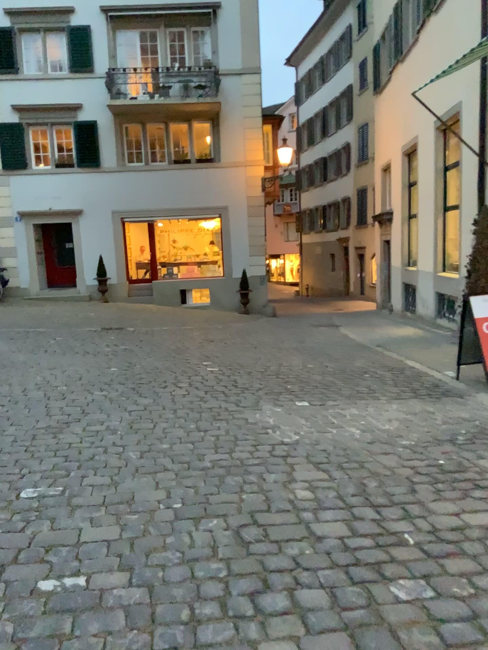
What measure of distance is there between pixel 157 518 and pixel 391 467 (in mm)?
1556

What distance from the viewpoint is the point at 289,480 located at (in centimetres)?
319

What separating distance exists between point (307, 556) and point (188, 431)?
1.89m

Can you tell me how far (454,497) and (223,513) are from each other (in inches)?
51.3

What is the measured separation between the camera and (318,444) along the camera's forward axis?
12.6 feet

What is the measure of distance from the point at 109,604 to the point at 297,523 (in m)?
1.00

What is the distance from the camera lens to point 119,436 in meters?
3.94

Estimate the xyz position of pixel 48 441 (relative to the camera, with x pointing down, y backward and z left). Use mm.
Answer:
(880, -3812, 1381)

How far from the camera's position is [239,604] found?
6.58ft

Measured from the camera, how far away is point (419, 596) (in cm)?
207

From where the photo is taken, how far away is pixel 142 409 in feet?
15.4

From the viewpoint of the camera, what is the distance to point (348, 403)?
4.97m

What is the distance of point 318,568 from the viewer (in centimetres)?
225

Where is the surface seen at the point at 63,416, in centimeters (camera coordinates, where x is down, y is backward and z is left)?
(81, -440, 147)

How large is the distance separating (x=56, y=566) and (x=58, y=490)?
0.81 m

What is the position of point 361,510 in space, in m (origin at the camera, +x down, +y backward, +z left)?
(1.01, -2.81, -0.62)

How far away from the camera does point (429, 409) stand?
484 centimetres
